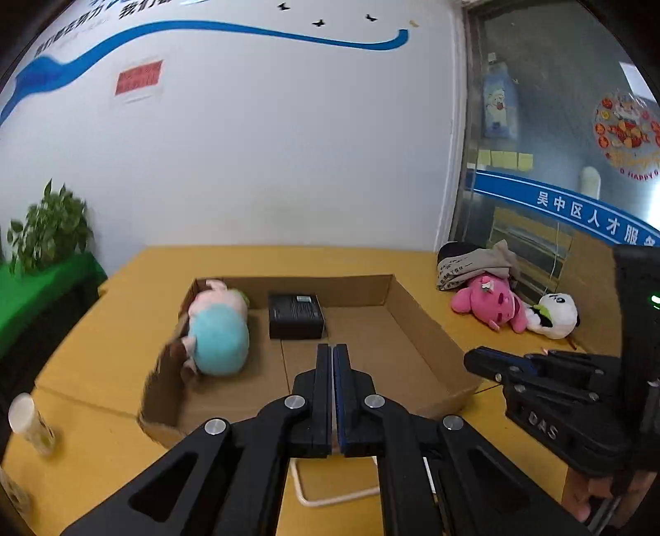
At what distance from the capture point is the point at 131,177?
737mm

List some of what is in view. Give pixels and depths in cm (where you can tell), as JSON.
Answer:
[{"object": "black carton", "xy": [295, 316], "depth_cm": 45.8}, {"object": "pink plush", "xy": [488, 302], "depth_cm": 54.5}, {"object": "panda plush", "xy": [555, 316]}, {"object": "folded grey cloth", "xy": [474, 264], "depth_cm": 67.6}, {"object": "shallow cardboard box", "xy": [416, 330], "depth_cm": 47.5}, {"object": "white tube", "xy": [28, 419]}]

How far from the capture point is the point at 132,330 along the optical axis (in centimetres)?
42.2

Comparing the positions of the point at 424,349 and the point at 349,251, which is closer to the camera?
the point at 424,349

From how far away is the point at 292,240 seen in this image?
3.320 ft

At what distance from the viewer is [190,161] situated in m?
0.784

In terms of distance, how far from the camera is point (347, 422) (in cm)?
7.5

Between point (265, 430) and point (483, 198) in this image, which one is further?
point (483, 198)

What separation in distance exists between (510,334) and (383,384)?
0.427 meters

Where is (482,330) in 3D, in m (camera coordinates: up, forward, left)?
(-0.118, 0.553, -0.396)

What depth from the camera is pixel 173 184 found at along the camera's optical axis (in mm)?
804

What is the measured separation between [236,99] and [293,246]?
0.638 m

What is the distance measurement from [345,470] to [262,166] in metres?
0.935

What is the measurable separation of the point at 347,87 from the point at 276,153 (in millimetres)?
392

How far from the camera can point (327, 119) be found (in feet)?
2.686

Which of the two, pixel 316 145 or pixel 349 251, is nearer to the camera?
pixel 316 145

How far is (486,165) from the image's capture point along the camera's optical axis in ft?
2.935

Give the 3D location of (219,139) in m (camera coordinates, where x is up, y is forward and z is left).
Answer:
(0.531, 0.774, 0.394)
